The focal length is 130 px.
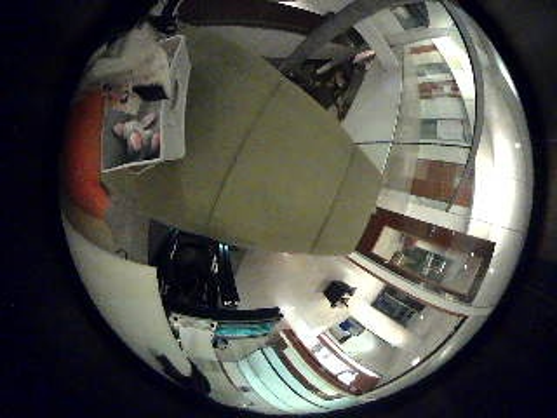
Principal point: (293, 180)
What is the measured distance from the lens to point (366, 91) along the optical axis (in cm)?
352.4

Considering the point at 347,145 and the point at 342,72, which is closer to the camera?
the point at 347,145

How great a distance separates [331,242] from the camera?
2.590 ft

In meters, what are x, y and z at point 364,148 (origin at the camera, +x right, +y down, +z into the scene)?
(1.527, -0.630, 2.611)

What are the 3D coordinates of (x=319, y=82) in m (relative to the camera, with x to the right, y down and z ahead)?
(0.942, -3.651, 4.272)

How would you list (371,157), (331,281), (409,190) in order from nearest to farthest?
1. (409,190)
2. (331,281)
3. (371,157)

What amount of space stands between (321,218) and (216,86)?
769mm

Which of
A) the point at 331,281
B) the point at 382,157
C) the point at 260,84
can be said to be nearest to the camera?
the point at 260,84

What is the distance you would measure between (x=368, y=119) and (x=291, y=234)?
3.492 m

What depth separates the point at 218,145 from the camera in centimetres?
39.6

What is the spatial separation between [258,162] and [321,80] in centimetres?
544.5

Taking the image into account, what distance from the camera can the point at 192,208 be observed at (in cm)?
37.7

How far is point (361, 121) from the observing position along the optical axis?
310.6 centimetres

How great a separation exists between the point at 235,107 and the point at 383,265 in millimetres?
2198

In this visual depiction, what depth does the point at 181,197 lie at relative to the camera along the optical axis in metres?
0.354

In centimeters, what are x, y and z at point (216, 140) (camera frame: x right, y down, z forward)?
(-26.4, -12.7, 39.0)

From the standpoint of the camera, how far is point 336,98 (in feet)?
15.376

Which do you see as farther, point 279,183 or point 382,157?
point 382,157

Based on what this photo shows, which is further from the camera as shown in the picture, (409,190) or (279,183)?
(409,190)

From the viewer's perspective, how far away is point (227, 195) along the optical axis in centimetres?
43.7

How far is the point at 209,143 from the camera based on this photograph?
38.0 centimetres

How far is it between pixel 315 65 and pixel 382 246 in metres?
6.078

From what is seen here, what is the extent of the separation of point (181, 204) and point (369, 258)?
86.03 inches
